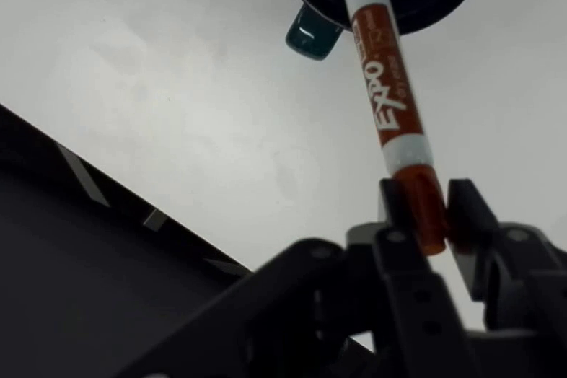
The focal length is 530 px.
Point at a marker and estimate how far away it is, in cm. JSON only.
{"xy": [387, 71], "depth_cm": 19.2}
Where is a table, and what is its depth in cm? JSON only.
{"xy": [172, 120], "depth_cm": 38.7}
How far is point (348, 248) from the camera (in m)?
0.13
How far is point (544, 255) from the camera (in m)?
0.12
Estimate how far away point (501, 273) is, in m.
0.11
